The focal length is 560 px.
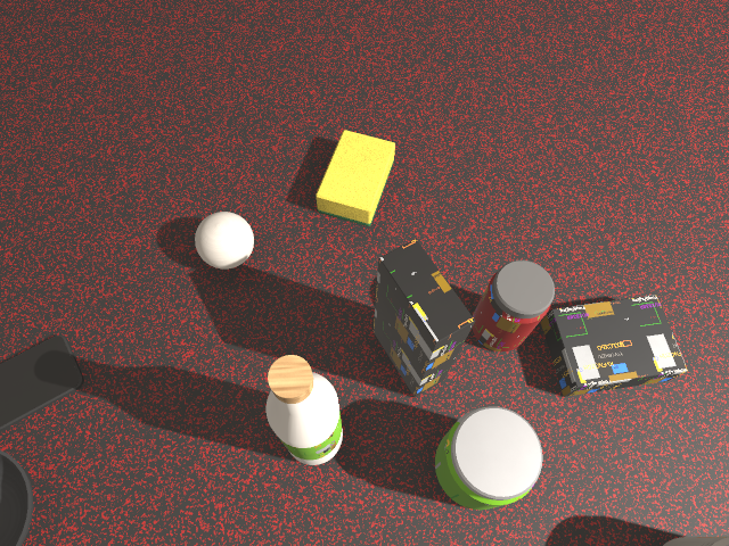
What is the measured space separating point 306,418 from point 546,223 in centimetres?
42.6

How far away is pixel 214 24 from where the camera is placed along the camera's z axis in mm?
849

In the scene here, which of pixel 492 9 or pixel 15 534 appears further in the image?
pixel 492 9

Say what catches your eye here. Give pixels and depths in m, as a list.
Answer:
- box (418, 317): 0.447 m
- ball (224, 240): 0.614 m
- bottle (303, 411): 0.409 m
- jar (489, 458): 0.474 m

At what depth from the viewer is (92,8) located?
2.825 ft

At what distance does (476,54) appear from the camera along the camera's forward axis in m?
0.828

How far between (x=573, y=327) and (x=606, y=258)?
134 millimetres

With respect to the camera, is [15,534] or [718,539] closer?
[718,539]

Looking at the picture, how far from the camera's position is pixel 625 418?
595mm

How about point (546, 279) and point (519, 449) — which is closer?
point (519, 449)

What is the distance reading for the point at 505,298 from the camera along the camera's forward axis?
530 mm

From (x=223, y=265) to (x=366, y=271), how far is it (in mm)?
166

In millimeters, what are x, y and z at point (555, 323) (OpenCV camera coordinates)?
(206, 55, 600)

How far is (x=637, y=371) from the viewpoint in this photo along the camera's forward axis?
0.575 m

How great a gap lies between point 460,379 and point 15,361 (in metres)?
0.488

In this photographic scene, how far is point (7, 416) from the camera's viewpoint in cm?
58.0

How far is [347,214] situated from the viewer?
68.3 cm

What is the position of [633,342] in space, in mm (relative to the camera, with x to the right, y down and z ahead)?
(285, 74, 588)
